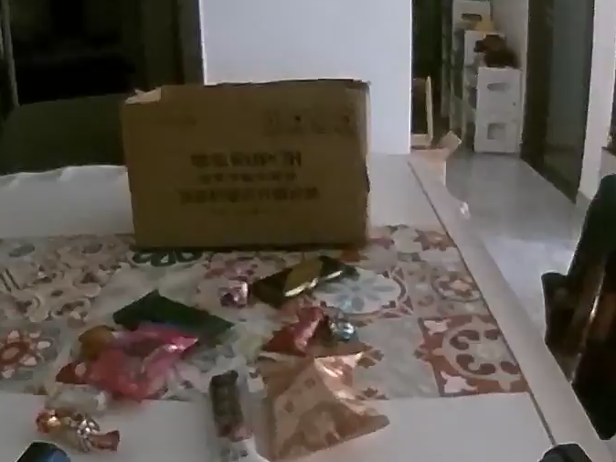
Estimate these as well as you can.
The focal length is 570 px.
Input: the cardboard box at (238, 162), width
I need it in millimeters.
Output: Something like 154 mm.
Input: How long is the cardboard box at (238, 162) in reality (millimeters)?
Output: Roughly 225 mm at its longest.
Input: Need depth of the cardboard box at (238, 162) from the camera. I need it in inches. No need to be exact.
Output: I'd estimate 20 in.
